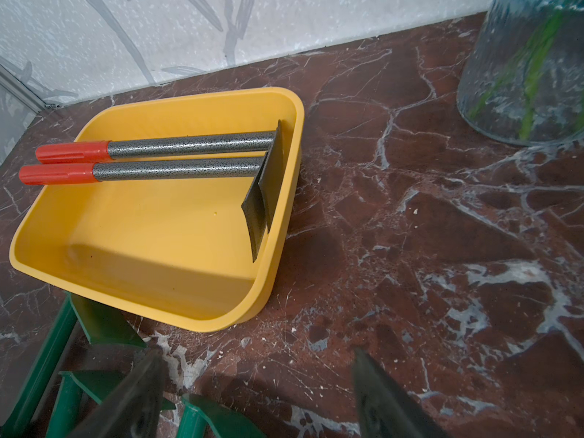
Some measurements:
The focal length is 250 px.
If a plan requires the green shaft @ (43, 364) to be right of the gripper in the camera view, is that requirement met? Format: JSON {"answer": "no"}
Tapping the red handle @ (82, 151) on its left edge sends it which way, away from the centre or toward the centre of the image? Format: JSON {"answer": "toward the centre"}
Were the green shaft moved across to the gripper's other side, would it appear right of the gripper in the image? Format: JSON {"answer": "yes"}
